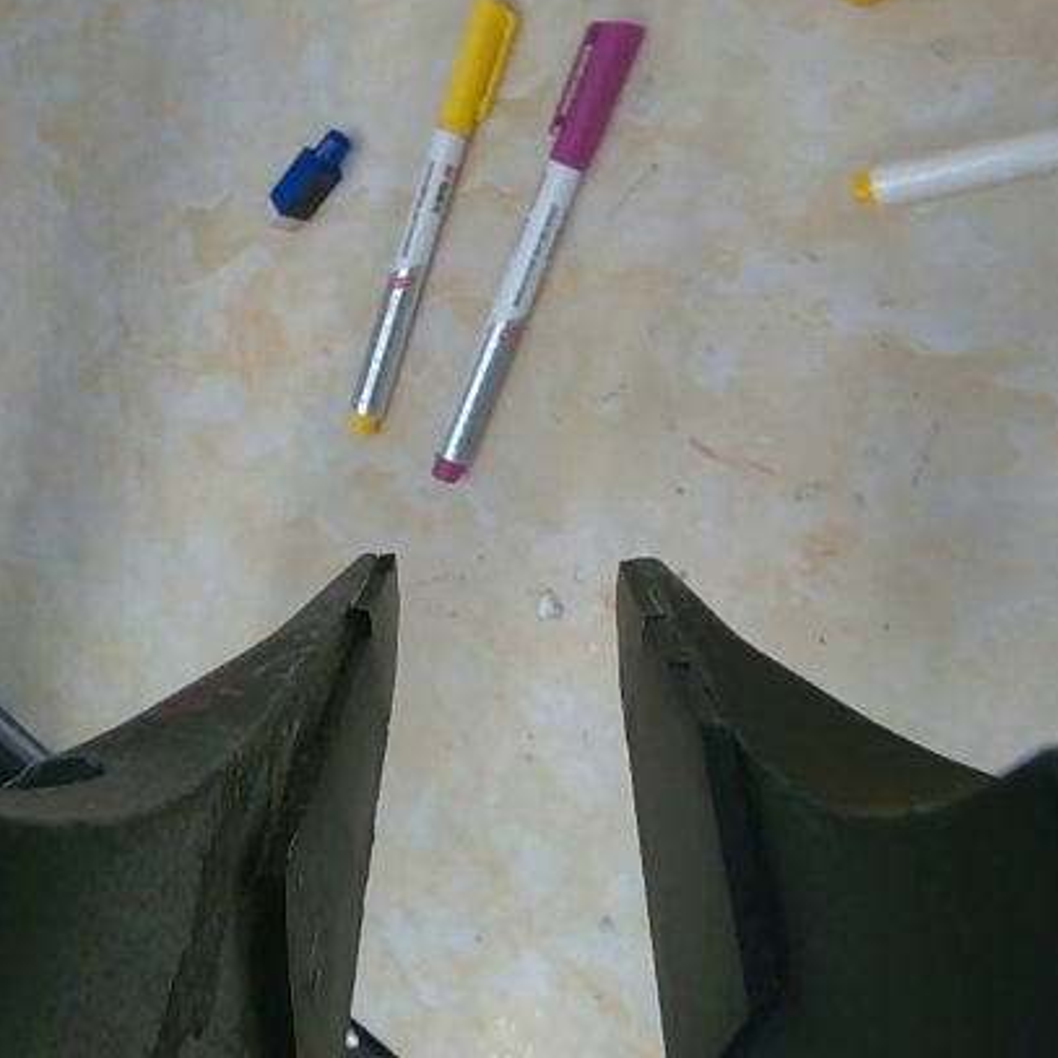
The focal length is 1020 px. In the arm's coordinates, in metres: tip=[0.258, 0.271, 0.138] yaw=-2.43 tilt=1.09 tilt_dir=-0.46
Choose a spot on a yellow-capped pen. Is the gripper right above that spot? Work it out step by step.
Yellow-capped pen: pixel (492, 24)
Where the gripper would land: (819, 558)
Error right in the image ≈ -0.089 m
Error up in the image ≈ 0.154 m
Image right, in the arm's axes = (cos(yaw), sin(yaw)) = (cos(-2.43), sin(-2.43)) = (-0.757, -0.653)
Image up, in the arm's axes = (-sin(yaw), cos(yaw)) = (0.653, -0.757)
Move = error right * image right + error up * image up = -0.089 * (-0.757, -0.653) + 0.154 * (0.653, -0.757) = (0.168, -0.058) m
New position = tip + move = (0.258, 0.271) + (0.168, -0.058) = (0.426, 0.213) m
Distance to move = sqrt(0.168^2 + (-0.058)^2) = 0.178 m
Lined up (within 0.02 m)? 0.178 >= 0.02, so no
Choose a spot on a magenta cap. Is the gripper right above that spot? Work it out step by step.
Magenta cap: pixel (606, 50)
Where the gripper would land: (819, 558)
Error right in the image ≈ -0.050 m
Error up in the image ≈ 0.135 m
Image right, in the arm's axes = (cos(yaw), sin(yaw)) = (cos(-2.43), sin(-2.43)) = (-0.757, -0.653)
Image up, in the arm's axes = (-sin(yaw), cos(yaw)) = (0.653, -0.757)
Move = error right * image right + error up * image up = -0.050 * (-0.757, -0.653) + 0.135 * (0.653, -0.757) = (0.126, -0.070) m
New position = tip + move = (0.258, 0.271) + (0.126, -0.070) = (0.384, 0.201) m
Distance to move = sqrt(0.126^2 + (-0.070)^2) = 0.144 m
Lined up (within 0.02 m)? 0.144 >= 0.02, so no
